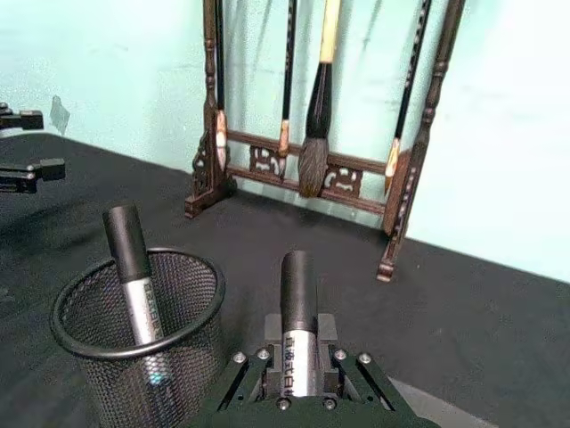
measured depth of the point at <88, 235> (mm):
402
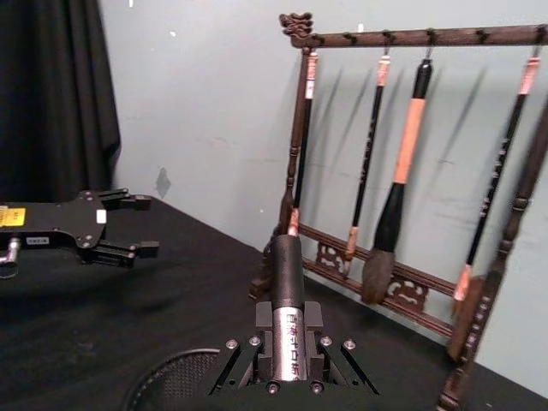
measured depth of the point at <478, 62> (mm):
335
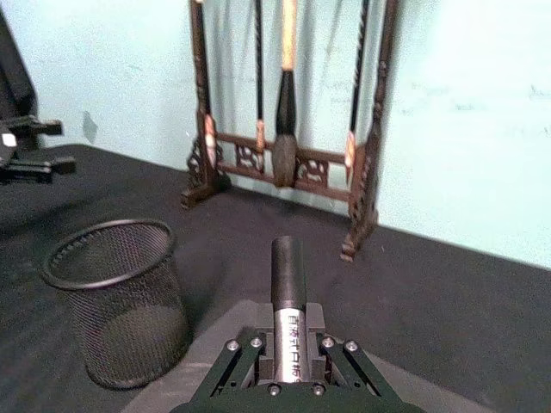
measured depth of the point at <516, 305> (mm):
316
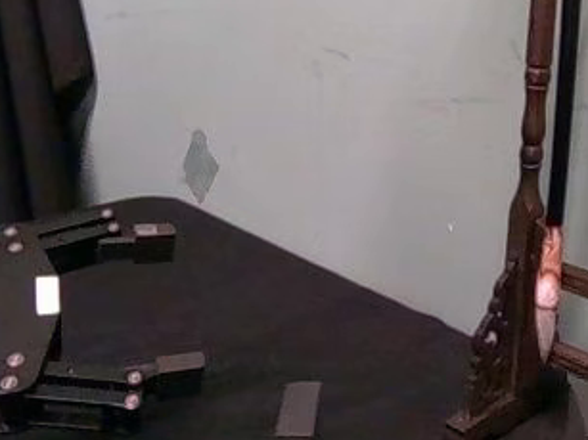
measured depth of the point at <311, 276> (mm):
629
